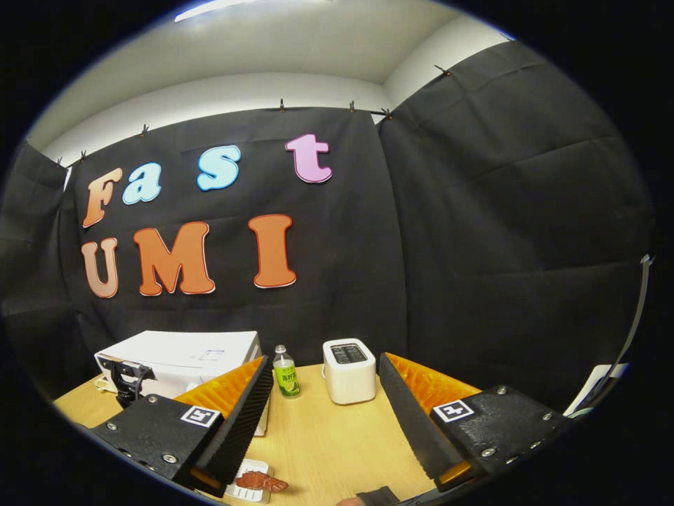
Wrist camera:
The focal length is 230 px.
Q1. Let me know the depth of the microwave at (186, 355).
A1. 0.387 m

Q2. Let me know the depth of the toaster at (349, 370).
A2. 0.470 m

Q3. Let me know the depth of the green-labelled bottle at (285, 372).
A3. 0.521 m

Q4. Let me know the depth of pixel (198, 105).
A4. 0.848 m

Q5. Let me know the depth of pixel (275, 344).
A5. 0.774 m

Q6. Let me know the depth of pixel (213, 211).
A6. 0.754 m

